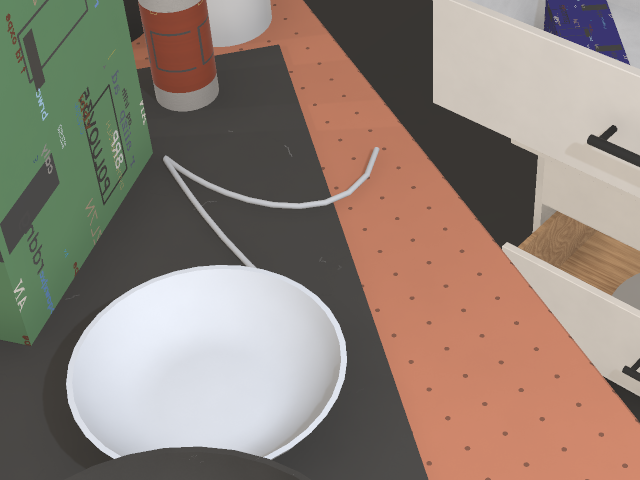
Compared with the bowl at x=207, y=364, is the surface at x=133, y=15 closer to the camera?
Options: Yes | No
No
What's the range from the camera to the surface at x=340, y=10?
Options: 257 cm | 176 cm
257 cm
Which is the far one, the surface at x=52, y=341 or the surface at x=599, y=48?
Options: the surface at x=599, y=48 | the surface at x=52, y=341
the surface at x=599, y=48
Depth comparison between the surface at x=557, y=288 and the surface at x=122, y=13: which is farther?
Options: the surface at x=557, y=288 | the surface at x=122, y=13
the surface at x=557, y=288
